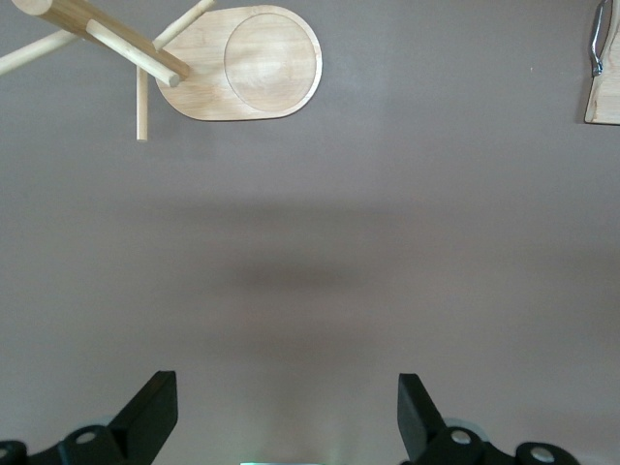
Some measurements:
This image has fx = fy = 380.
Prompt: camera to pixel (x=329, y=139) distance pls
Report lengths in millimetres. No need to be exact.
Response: 520

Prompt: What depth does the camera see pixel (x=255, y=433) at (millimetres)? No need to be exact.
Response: 650

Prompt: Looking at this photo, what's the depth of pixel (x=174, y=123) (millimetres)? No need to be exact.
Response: 506

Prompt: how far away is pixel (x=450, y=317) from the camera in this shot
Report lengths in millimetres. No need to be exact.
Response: 602

